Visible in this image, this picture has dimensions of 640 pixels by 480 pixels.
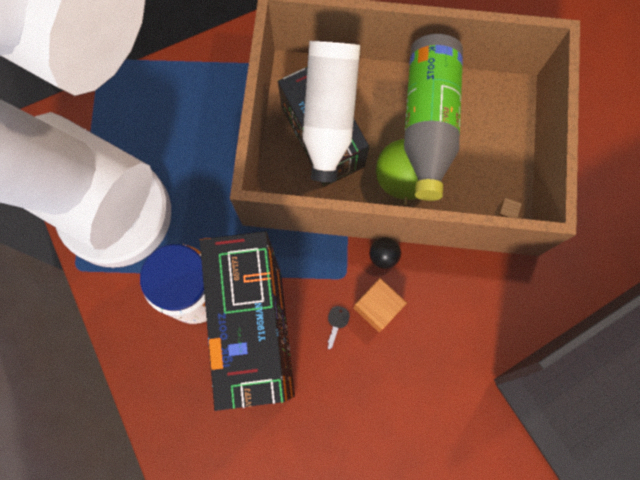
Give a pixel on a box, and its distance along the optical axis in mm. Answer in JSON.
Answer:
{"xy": [245, 322], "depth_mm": 565}

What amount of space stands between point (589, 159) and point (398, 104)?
0.858ft

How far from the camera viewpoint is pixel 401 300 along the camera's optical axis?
29.66 inches

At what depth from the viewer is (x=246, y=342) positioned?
1.843ft

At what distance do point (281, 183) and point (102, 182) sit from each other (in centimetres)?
25.7

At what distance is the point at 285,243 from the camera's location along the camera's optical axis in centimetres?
81.2

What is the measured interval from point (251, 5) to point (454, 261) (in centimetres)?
82.5

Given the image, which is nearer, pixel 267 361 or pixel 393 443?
pixel 267 361

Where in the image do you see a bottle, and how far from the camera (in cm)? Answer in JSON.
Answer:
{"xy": [329, 105], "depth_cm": 68.7}

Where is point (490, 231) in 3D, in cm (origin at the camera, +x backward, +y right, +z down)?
(-71.7, 19.2, -1.0)

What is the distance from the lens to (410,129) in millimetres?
713

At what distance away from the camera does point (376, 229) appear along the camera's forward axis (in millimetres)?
764

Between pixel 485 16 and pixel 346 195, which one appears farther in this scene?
pixel 346 195

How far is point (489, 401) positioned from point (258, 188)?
15.41 inches

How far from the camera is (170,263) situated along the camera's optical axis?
678 millimetres

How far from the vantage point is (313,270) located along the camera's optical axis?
0.805 m

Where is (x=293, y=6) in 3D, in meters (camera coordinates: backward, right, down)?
(-0.762, -0.032, -0.280)

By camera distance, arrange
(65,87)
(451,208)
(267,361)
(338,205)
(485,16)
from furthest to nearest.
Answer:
1. (451,208)
2. (485,16)
3. (338,205)
4. (267,361)
5. (65,87)

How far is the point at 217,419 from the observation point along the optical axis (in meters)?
0.766
